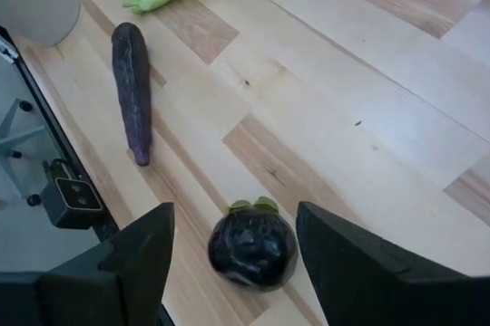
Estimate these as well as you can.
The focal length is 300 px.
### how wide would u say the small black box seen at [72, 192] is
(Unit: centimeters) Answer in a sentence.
The span of the small black box seen at [72, 192] from edge to edge is 5.2 centimeters.

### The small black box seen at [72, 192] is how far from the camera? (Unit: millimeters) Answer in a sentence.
The z-distance from the camera to the small black box seen at [72, 192] is 296 millimeters.

